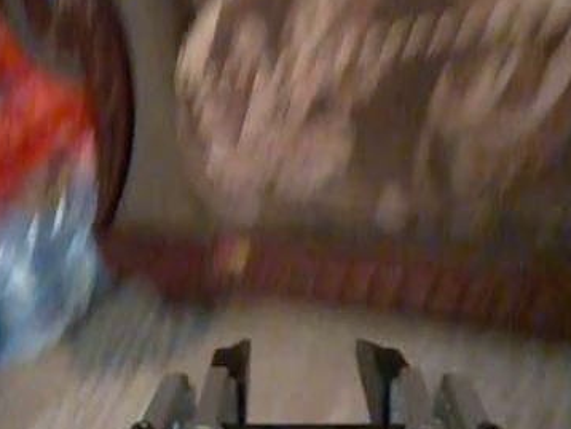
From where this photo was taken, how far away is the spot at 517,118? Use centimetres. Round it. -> 48
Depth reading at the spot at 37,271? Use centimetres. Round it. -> 92
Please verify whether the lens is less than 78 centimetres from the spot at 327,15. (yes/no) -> Yes.
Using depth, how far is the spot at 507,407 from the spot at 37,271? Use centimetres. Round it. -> 78
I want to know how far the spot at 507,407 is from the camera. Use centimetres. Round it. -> 70
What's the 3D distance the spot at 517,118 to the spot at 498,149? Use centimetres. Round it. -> 3
